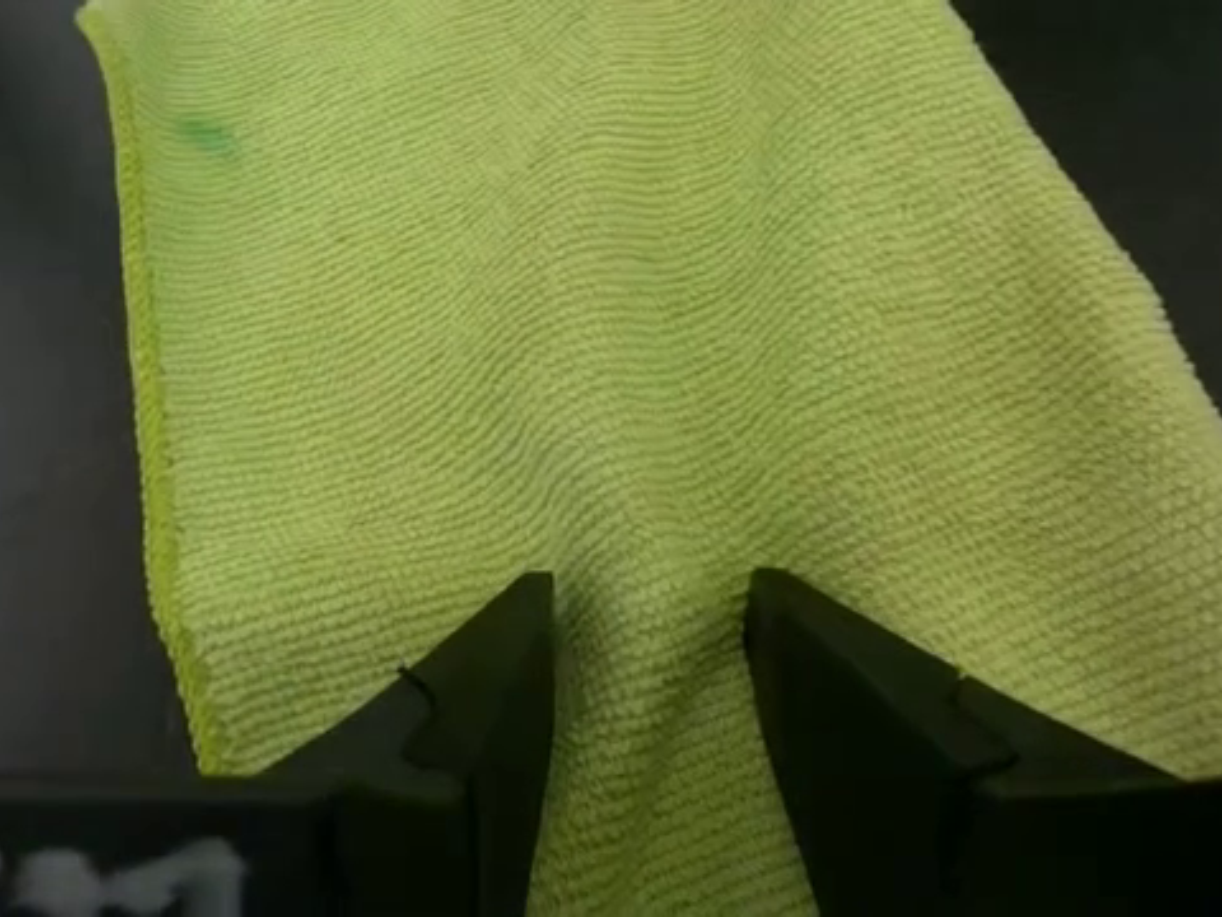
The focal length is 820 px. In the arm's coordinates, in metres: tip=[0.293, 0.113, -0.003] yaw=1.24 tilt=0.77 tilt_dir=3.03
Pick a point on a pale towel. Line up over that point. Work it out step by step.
Pale towel: pixel (645, 714)
Spot straight below the gripper: (650, 598)
Gap right in the image ≈ -0.001 m
Gap up in the image ≈ -0.015 m
Image right, in the arm's axes = (cos(yaw), sin(yaw)) = (cos(1.24), sin(1.24)) = (0.325, 0.946)
Image up, in the arm's axes = (-sin(yaw), cos(yaw)) = (-0.946, 0.325)
Move = gap right × image right + gap up × image up = -0.001 × (0.325, 0.946) + (-0.015) × (-0.946, 0.325) = (0.014, -0.006) m
New position = tip + move = (0.293, 0.113) + (0.014, -0.006) = (0.307, 0.107) m
Distance to move = √(0.014² + (-0.006)²) = 0.015 m
Already lined up (within 0.02 m)? 0.015 < 0.02, so yes
